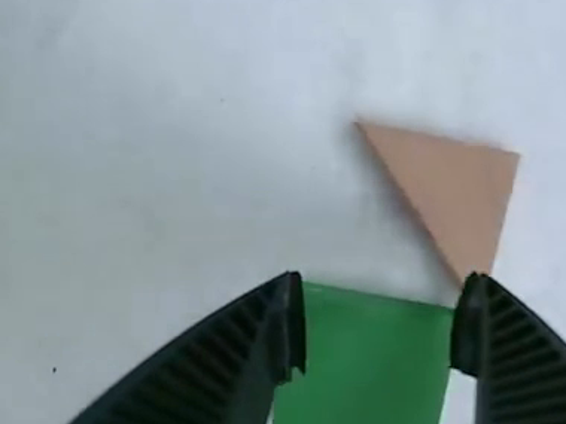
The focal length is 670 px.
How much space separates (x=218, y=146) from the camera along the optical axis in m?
0.145

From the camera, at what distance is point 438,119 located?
0.139 metres

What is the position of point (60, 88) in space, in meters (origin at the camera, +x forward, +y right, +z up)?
(0.146, -0.047, 0.026)

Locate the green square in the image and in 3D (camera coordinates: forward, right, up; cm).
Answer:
(359,372), at (14.3, 1.6, -3.4)

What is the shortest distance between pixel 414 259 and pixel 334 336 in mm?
24

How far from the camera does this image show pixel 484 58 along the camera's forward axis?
0.135 metres

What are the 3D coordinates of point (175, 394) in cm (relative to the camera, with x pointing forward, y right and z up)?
(9.7, -1.5, -2.6)

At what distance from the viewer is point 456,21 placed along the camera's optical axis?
13.4 centimetres

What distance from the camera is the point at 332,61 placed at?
0.139 metres

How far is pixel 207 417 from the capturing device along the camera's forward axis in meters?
0.094

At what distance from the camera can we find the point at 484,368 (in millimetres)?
99

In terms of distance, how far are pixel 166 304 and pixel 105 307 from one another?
0.014 metres

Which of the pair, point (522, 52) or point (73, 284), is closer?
point (522, 52)

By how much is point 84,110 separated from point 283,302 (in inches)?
2.52

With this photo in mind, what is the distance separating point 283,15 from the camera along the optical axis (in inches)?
5.42

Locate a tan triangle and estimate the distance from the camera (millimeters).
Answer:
(449, 186), 136 millimeters

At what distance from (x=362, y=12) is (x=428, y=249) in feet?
0.172
